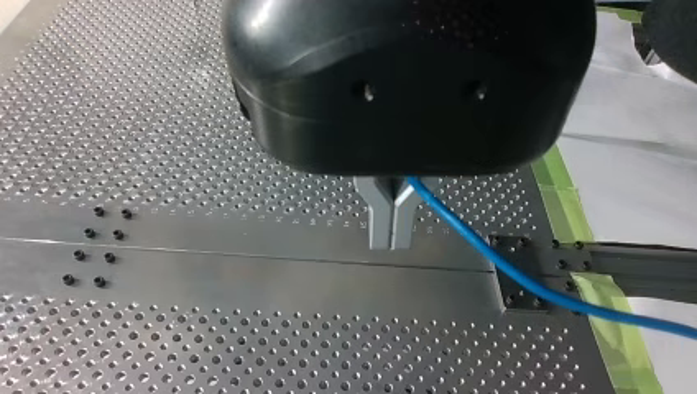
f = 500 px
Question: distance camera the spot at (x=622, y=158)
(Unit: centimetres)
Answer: 73.2 centimetres.

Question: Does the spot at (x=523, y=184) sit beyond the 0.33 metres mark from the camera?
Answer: Yes.

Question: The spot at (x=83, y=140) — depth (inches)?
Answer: 24.8 inches.

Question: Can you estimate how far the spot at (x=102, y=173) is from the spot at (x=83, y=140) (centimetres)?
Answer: 6.8 centimetres.

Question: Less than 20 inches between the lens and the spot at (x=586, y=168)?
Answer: No.

